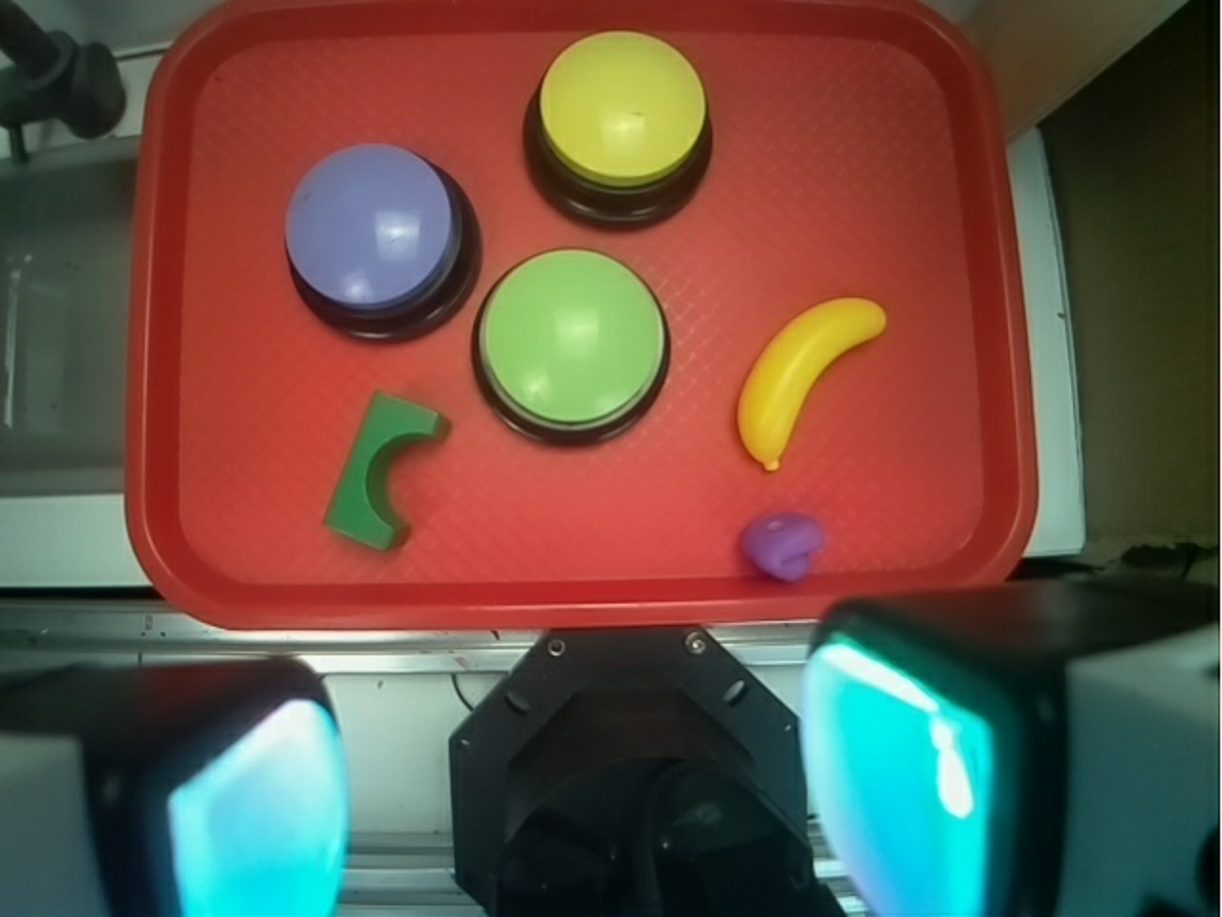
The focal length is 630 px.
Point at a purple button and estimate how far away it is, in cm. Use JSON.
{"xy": [371, 237], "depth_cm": 25.1}
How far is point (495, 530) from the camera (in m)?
0.281
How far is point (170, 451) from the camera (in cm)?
27.4
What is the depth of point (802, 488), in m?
0.287
